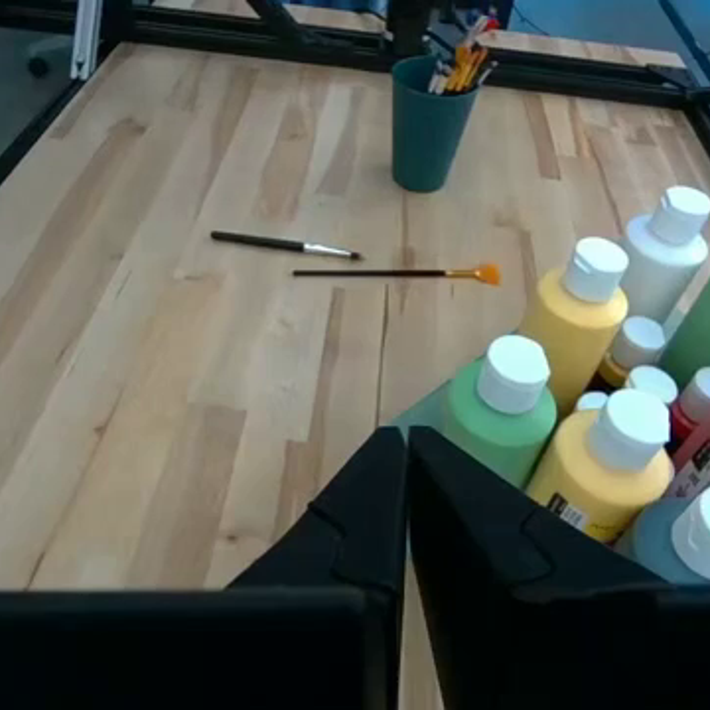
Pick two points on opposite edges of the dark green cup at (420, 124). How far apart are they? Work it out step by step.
Real size ≈ 6.6 cm
Edge pixels: (393, 124), (466, 124)
Apparent size = 466 − 393 = 73 px
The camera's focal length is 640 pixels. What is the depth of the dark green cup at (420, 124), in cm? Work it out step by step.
Depth = focal length × real size ÷ apparent size = 640 × 6.6 ÷ 73 = 57.9 cm
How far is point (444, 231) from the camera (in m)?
0.594
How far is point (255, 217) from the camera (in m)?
0.582
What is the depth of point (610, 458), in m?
0.258
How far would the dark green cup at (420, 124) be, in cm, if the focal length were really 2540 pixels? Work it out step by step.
Depth = focal length × real size ÷ apparent size = 2540 × 6.6 ÷ 73 = 229.6 cm
